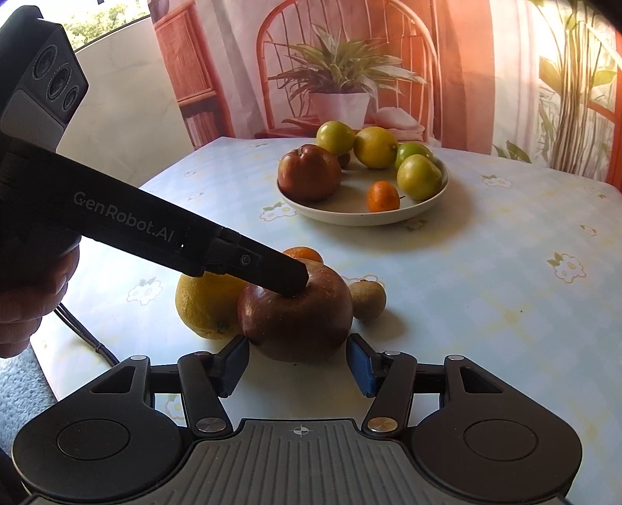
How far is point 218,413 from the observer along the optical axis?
59mm

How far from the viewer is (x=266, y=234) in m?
0.296

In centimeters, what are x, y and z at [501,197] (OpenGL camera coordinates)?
(22.5, 6.7, -28.6)

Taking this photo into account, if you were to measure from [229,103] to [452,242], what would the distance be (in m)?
0.678

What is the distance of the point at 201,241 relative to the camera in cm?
8.8

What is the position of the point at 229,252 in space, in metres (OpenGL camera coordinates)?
(-0.031, 0.000, -0.109)

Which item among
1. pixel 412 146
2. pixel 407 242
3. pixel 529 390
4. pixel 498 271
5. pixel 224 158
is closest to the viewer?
pixel 529 390

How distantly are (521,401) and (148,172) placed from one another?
1.205 meters

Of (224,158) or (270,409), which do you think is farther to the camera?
(224,158)

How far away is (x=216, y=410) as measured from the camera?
0.197 feet

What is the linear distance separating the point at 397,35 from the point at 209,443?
23.85 inches

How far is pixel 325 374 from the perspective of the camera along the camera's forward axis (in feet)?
0.553

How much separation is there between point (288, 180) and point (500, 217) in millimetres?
228

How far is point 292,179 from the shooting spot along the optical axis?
29.4 centimetres

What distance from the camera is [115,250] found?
1.105ft

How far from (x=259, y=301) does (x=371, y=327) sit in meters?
0.094

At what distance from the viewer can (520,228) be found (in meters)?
0.241

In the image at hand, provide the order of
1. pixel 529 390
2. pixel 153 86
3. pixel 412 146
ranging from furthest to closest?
pixel 153 86 > pixel 412 146 > pixel 529 390

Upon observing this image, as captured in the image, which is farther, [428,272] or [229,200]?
[229,200]

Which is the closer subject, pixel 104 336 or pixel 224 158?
pixel 104 336

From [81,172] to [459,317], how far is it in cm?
22.0

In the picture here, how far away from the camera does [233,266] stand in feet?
0.381

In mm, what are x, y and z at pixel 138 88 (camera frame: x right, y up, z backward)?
(-607, 604, -792)
